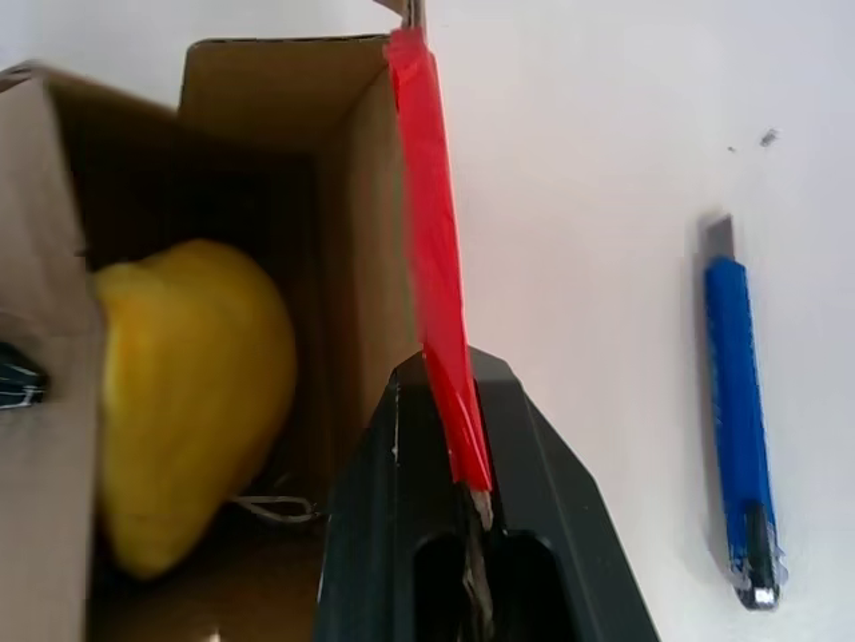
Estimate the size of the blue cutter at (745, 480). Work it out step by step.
Physical size ≈ 12.4 cm
Endpoints: (716, 257), (763, 608)
Size in pixels = √((763 - 716)² + (608 - 257)²) = 354 px
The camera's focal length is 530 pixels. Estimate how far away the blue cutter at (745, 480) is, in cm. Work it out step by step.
Distance from the camera = focal length × physical size / size in pixels = 530 × 12.4 / 354 = 18.6 cm
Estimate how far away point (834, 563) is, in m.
0.18
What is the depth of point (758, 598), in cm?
18.1
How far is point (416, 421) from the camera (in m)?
0.07
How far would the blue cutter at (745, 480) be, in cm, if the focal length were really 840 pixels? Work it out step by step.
Distance from the camera = focal length × physical size / size in pixels = 840 × 12.4 / 354 = 29.4 cm
